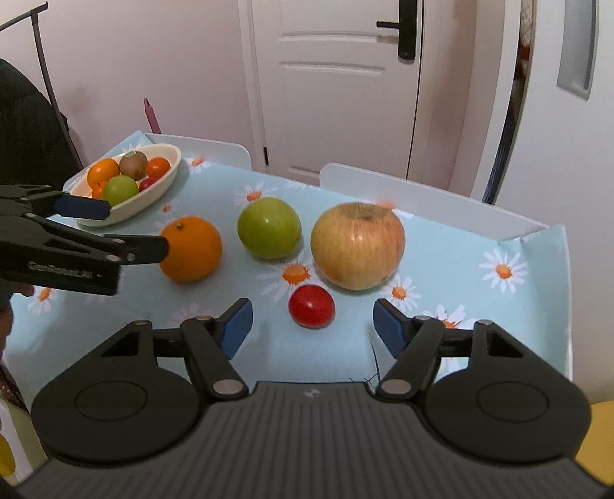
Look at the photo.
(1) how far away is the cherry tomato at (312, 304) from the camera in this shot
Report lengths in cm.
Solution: 20 cm
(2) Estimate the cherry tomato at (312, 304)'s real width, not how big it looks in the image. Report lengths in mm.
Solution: 34 mm
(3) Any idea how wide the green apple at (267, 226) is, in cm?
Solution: 6 cm
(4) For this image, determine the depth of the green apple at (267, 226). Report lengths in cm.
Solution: 24 cm
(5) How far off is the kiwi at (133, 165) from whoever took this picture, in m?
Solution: 0.37 m
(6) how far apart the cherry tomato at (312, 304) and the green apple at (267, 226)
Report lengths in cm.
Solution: 8 cm
